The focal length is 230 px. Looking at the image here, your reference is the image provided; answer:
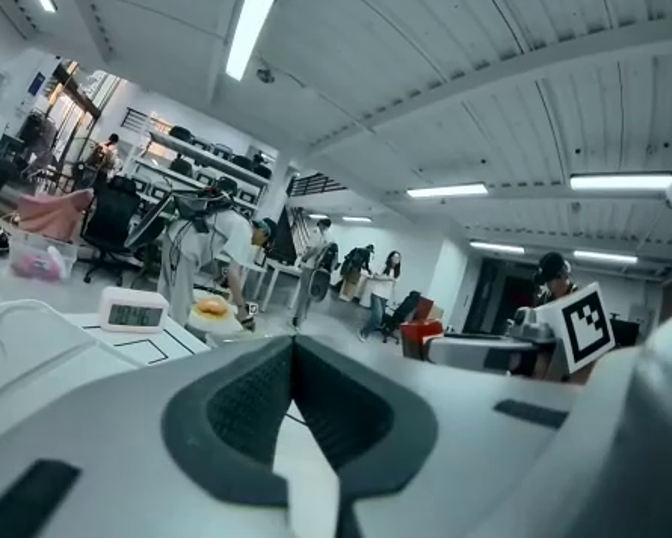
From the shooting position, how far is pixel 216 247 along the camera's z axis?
133.9cm

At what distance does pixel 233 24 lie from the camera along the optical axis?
45.04 inches

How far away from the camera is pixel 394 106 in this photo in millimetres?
2100

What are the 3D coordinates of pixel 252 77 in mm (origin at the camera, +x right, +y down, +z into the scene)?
(-927, -2298, 2023)

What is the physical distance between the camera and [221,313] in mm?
1980

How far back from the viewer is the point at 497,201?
328.8 cm

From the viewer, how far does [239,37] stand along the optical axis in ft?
3.661

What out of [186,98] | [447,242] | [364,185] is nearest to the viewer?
[186,98]

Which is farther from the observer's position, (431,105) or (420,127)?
(420,127)

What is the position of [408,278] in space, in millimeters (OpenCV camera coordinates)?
(1624, 240, 5194)

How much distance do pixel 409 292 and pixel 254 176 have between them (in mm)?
3794

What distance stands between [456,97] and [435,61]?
360 mm

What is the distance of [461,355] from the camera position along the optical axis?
20.4 centimetres

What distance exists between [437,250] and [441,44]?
4.135 metres

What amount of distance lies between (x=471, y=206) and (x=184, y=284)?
4651 millimetres

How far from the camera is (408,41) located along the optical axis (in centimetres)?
127.1

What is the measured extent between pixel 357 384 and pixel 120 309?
46.0 cm

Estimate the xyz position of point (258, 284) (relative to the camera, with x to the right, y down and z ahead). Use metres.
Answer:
(-1.237, 0.284, 3.593)

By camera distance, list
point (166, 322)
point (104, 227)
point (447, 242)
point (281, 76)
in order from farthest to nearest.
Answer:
point (447, 242) → point (281, 76) → point (104, 227) → point (166, 322)

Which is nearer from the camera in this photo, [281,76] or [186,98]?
[281,76]

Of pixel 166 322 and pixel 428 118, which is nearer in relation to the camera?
pixel 166 322

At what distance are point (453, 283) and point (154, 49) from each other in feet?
23.485

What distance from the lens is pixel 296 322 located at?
345.1 centimetres
